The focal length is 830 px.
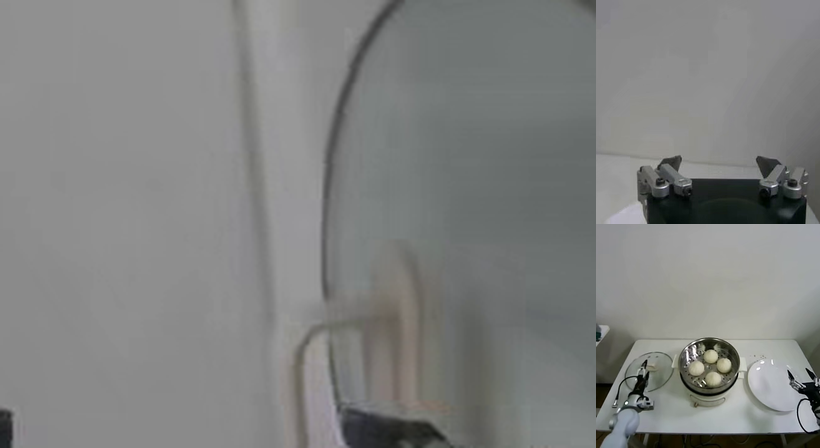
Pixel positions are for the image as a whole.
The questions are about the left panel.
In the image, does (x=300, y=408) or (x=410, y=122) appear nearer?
(x=410, y=122)

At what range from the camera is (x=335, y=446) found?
1.539 ft

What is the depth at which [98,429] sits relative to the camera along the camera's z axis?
1.742ft

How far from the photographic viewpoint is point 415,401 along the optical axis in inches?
13.82

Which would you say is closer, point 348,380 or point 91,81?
point 348,380

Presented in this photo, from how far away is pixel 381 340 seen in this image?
377 mm

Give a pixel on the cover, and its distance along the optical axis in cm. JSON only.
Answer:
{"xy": [580, 268], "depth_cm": 23.7}

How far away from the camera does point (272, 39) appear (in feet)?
1.57

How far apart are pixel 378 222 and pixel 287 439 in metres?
0.26

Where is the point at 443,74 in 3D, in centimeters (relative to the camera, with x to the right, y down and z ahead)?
(4.7, -5.0, 29.2)

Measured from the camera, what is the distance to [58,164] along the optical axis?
50.5cm

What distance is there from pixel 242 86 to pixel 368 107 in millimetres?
197

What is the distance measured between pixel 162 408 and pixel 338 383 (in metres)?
0.15

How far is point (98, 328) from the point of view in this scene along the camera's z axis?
52.4 cm

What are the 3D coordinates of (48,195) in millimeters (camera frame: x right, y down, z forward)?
(-157, -18, 505)

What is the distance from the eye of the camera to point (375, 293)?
37.5cm

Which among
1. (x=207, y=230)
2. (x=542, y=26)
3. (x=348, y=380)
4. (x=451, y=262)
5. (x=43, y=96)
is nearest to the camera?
(x=542, y=26)

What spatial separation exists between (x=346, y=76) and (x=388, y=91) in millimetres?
42
